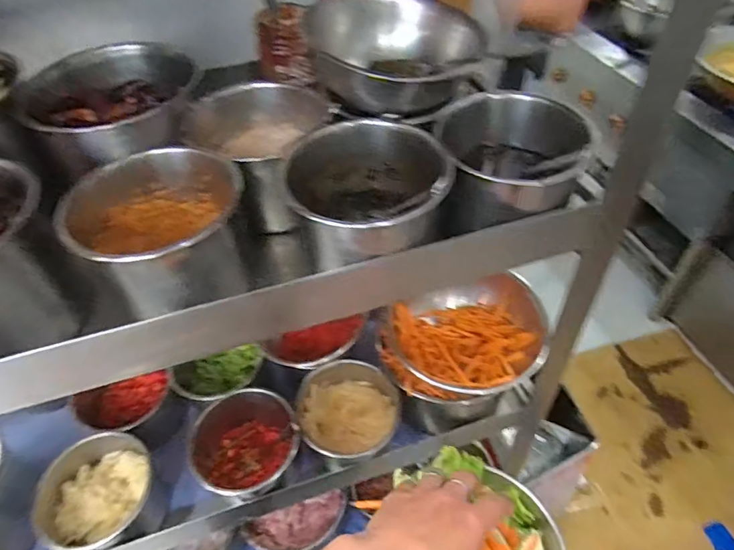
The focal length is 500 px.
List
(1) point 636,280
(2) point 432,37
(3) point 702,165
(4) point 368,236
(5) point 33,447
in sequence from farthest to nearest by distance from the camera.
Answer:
(1) point 636,280 > (3) point 702,165 > (5) point 33,447 > (2) point 432,37 > (4) point 368,236

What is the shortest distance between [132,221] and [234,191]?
104mm

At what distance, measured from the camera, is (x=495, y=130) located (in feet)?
1.373

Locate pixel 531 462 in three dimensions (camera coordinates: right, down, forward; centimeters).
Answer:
(37.1, 42.3, 113.3)

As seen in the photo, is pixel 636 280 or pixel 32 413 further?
pixel 636 280

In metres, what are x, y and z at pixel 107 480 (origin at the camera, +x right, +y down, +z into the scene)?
(-0.299, 0.237, 0.579)

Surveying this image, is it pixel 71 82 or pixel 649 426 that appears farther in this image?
pixel 649 426

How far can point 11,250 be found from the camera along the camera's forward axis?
0.320m

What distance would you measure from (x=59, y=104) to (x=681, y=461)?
5.609ft

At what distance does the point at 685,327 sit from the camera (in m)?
1.679

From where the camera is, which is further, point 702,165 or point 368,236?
point 702,165

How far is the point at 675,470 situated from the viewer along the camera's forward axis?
4.750 ft

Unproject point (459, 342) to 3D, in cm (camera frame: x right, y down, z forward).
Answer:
(10.9, 7.9, 59.2)

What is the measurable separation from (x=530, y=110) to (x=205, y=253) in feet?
0.897

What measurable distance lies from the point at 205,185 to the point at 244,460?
1.183ft

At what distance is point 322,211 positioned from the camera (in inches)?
16.65

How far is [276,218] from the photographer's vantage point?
44.6 centimetres

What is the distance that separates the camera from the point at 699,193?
144.0cm

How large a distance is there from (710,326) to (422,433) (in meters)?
1.407

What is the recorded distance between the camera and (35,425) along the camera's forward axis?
66.5 centimetres

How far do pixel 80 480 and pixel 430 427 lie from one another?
41.5cm

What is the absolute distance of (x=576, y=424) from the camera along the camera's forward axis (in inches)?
47.68

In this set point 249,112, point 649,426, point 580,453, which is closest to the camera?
point 249,112
